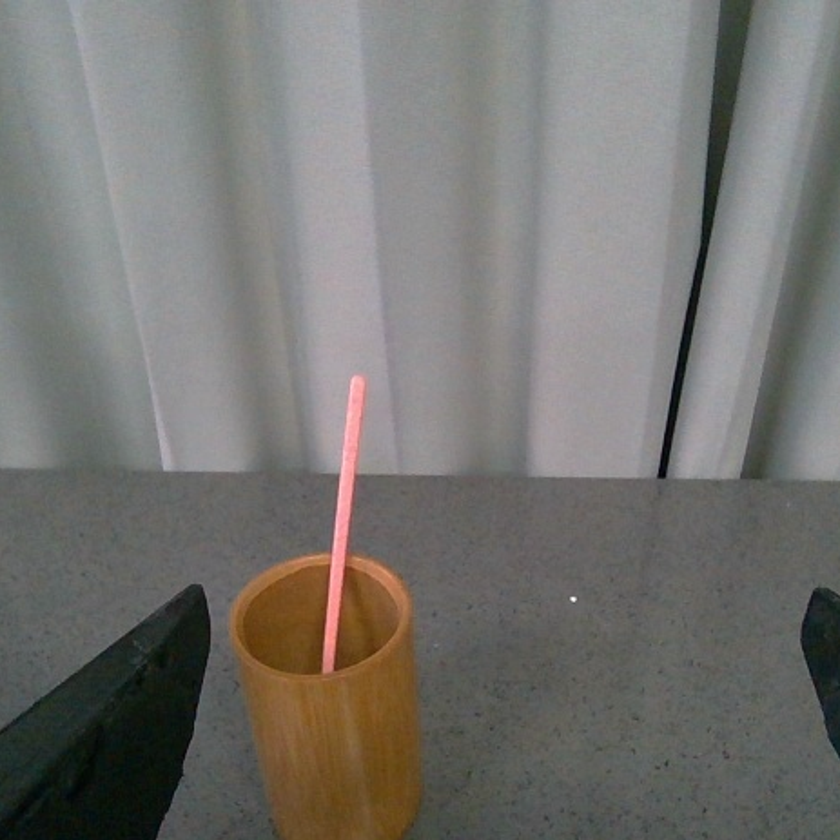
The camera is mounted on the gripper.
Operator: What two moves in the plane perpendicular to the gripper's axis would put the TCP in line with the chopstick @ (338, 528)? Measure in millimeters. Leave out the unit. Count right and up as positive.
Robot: (-53, -138)
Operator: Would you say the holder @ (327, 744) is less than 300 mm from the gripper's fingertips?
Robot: yes
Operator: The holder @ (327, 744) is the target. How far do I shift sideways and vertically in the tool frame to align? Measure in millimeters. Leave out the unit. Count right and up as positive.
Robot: (-52, -191)
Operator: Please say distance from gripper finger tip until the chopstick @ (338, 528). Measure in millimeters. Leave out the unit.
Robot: 251
